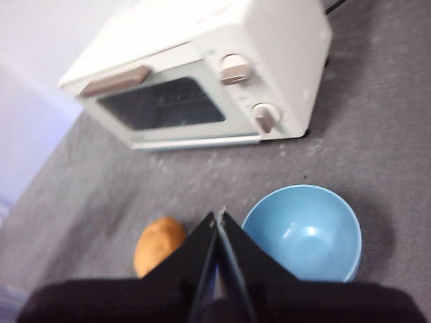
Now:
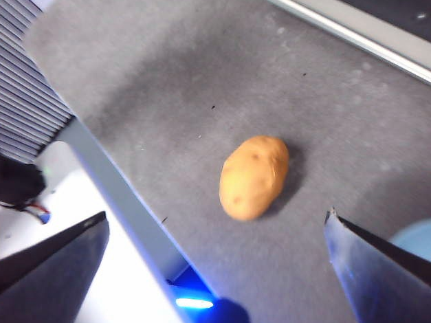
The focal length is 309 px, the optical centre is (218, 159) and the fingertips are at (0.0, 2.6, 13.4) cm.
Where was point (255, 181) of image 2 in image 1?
[155, 248]
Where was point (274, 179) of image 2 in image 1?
[169, 241]
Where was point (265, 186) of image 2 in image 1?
[164, 248]
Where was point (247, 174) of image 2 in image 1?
[147, 246]
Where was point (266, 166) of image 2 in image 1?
[160, 234]
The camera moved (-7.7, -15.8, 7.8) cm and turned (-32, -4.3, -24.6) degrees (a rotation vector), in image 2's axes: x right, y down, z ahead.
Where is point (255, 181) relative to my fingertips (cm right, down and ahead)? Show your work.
Same point in image 1: (155, 248)
Lens distortion: small
Without the rotation = (155, 248) rotated by (32, 4.3, 24.6) degrees = (184, 46)
Disparity in y = 46 - 181 = -135 px
Pixels from centre = 46 - 159 = -113 px
Depth = (focal length × move down - pixels from centre × move ahead) / disparity = (309 × (-15.8) - (-113) × 7.8) / (-135) = (-4882.2 - (-881.4)) / (-135) = -4000.8 / (-135) = 29.6 cm
Right of the camera = (x - centre x) × depth / focal length = (255 - 218) × 29.6 / 309 = 3.5 cm
Down from the camera = (y - centre y) × depth / focal length = (181 - 159) × 29.6 / 309 = 2.1 cm
Offset = (right, down, depth) - fingertips = (3.5, 2.1, 29.6) - (0.0, 2.6, 13.4) = (3.5, -0.5, 16.2) cm
If I closed now, would that point be between the fingertips? no
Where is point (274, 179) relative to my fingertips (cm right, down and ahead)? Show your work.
Same point in image 1: (169, 241)
Lens distortion: small
Without the rotation = (169, 241) rotated by (32, 4.3, 24.6) degrees = (199, 45)
Disparity in y = 45 - 179 = -134 px
Pixels from centre = 45 - 159 = -114 px
Depth = (focal length × move down - pixels from centre × move ahead) / disparity = (309 × (-15.8) - (-114) × 7.8) / (-134) = (-4882.2 - (-889.2)) / (-134) = -3993 / (-134) = 29.8 cm
Right of the camera = (x - centre x) × depth / focal length = (274 - 218) × 29.8 / 309 = 5.4 cm
Down from the camera = (y - centre y) × depth / focal length = (179 - 159) × 29.8 / 309 = 1.9 cm
Offset = (right, down, depth) - fingertips = (5.4, 1.9, 29.8) - (0.0, 2.6, 13.4) = (5.4, -0.7, 16.4) cm
If I closed now, would that point be between the fingertips? no
